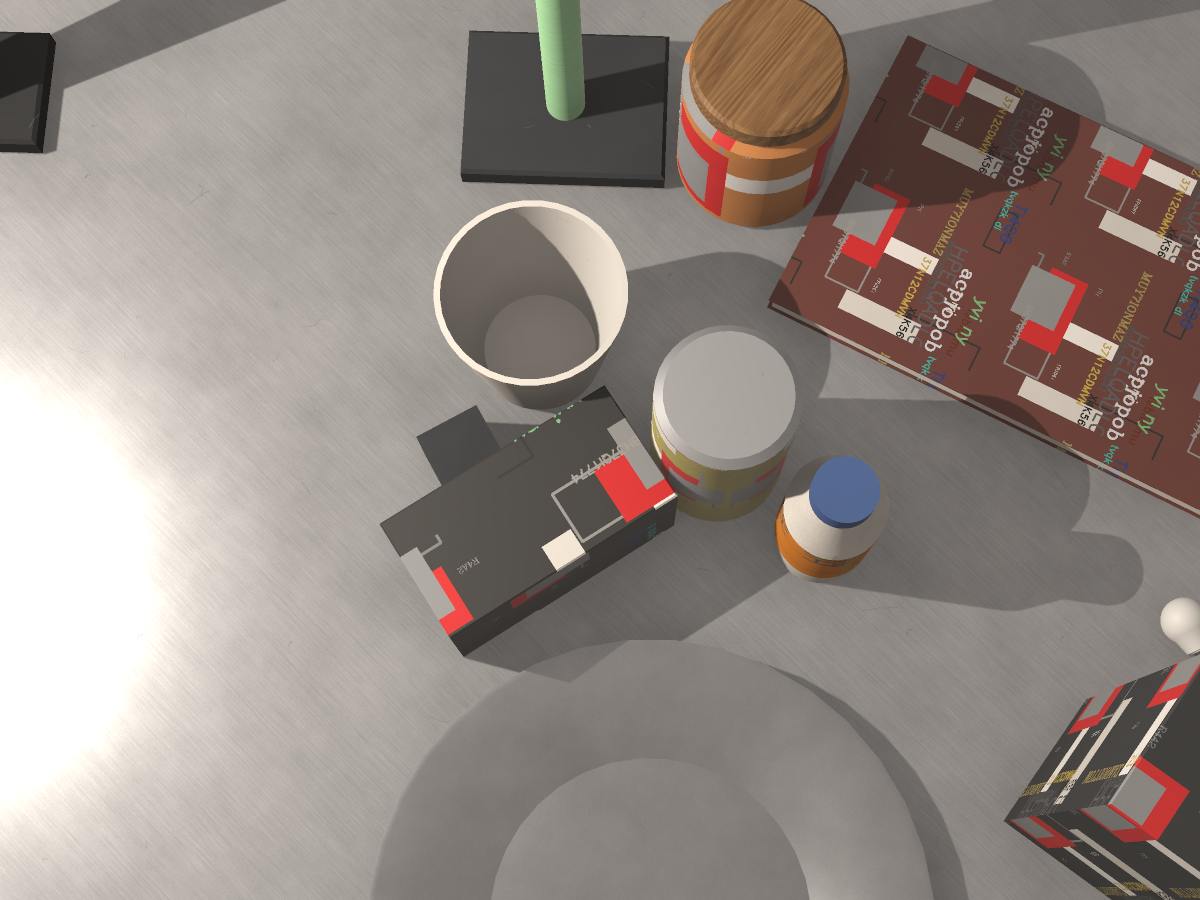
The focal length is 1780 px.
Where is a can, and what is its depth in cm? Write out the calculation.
Location: (724, 420)
Endpoints: (653, 400), (790, 445)
Size in pixels = √((790 − 653)² + (445 − 400)²) = 144 px
Real size ≈ 6.3 cm
Distance = focal length × real size ÷ size in pixels = 1780 × 6.3 ÷ 144 = 77.9 cm
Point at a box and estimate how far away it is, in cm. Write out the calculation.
Location: (533, 521)
Endpoints: (421, 590), (646, 450)
Size in pixels = √((646 − 421)² + (590 − 450)²) = 265 px
Real size ≈ 12.2 cm
Distance = focal length × real size ÷ size in pixels = 1780 × 12.2 ÷ 265 = 81.9 cm
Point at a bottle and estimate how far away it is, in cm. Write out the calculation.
Location: (830, 518)
Endpoints: (785, 496), (875, 541)
Size in pixels = √((875 − 785)² + (541 − 496)²) = 101 px
Real size ≈ 4.5 cm
Distance = focal length × real size ÷ size in pixels = 1780 × 4.5 ÷ 101 = 79.3 cm
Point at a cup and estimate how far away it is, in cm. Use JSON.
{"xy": [532, 300], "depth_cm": 91.1}
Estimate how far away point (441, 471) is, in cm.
86.1
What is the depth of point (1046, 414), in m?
0.884
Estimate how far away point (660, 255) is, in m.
0.920
